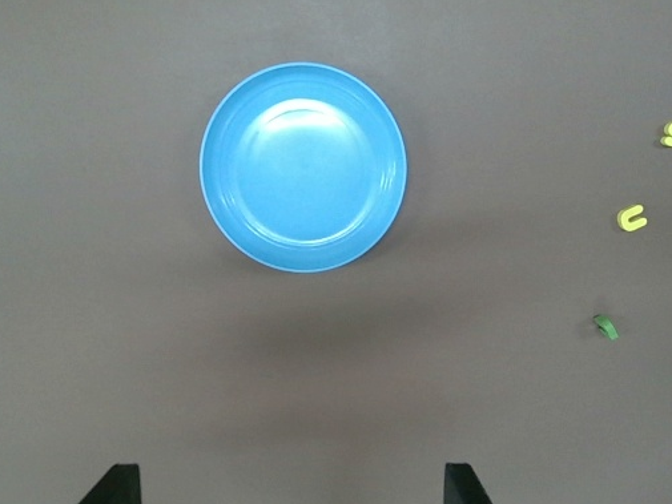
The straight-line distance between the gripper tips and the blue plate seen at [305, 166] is 39 centimeters.
